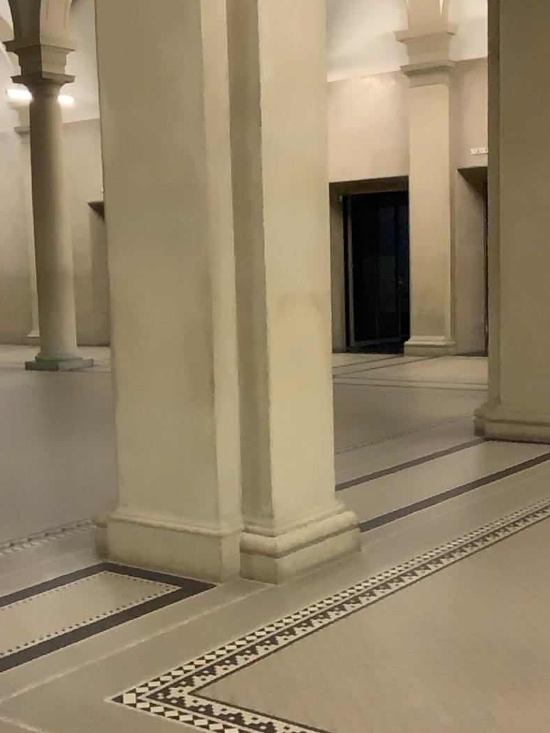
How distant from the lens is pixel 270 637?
4.31 m

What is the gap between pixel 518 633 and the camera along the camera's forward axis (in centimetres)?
431

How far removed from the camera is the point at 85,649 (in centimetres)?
421

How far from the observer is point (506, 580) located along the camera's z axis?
4.95 m
